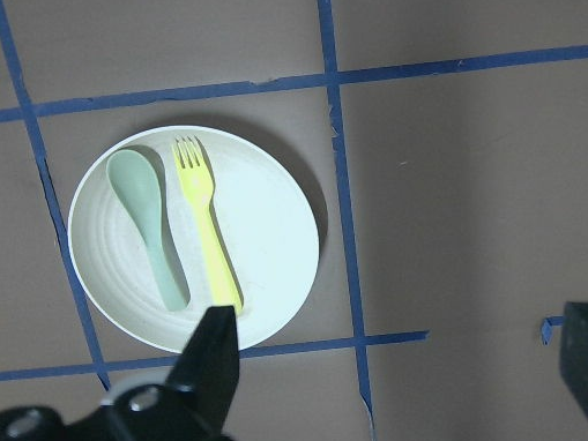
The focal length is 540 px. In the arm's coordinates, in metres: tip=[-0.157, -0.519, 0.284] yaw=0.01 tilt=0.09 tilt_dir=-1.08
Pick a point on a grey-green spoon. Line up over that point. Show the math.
Grey-green spoon: pixel (133, 177)
Spot straight below the gripper: (366, 135)
Error right in the picture ≈ -0.190 m
Error up in the picture ≈ -0.030 m
Picture right, in the arm's axes = (cos(yaw), sin(yaw)) = (cos(0.01), sin(0.01)) = (1.000, 0.010)
Picture up, in the arm's axes = (-sin(yaw), cos(yaw)) = (-0.010, 1.000)
Move = error right × picture right + error up × picture up = -0.190 × (1.000, 0.010) + (-0.030) × (-0.010, 1.000) = (-0.190, -0.032) m
Goal = tip + move = (-0.157, -0.519) + (-0.190, -0.032) = (-0.347, -0.551) m
Distance to move = √((-0.190)² + (-0.032)²) = 0.193 m
Already lined up (within 0.02 m)? 0.193 ≥ 0.02, so no
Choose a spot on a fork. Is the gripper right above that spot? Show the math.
Fork: pixel (196, 182)
Spot straight below the gripper: (366, 135)
Error right in the picture ≈ -0.136 m
Error up in the picture ≈ -0.033 m
Picture right, in the arm's axes = (cos(yaw), sin(yaw)) = (cos(0.01), sin(0.01)) = (1.000, 0.010)
Picture up, in the arm's axes = (-sin(yaw), cos(yaw)) = (-0.010, 1.000)
Move = error right × picture right + error up × picture up = -0.136 × (1.000, 0.010) + (-0.033) × (-0.010, 1.000) = (-0.136, -0.034) m
Goal = tip + move = (-0.157, -0.519) + (-0.136, -0.034) = (-0.293, -0.553) m
Distance to move = √((-0.136)² + (-0.034)²) = 0.140 m
Lined up (within 0.02 m)? 0.140 ≥ 0.02, so no
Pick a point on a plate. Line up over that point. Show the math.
Plate: pixel (266, 221)
Spot straight below the gripper: (366, 135)
Error right in the picture ≈ -0.085 m
Error up in the picture ≈ -0.070 m
Picture right, in the arm's axes = (cos(yaw), sin(yaw)) = (cos(0.01), sin(0.01)) = (1.000, 0.010)
Picture up, in the arm's axes = (-sin(yaw), cos(yaw)) = (-0.010, 1.000)
Move = error right × picture right + error up × picture up = -0.085 × (1.000, 0.010) + (-0.070) × (-0.010, 1.000) = (-0.084, -0.071) m
Goal = tip + move = (-0.157, -0.519) + (-0.084, -0.071) = (-0.241, -0.590) m
Distance to move = √((-0.084)² + (-0.071)²) = 0.110 m
Already lined up (within 0.02 m)? 0.110 ≥ 0.02, so no
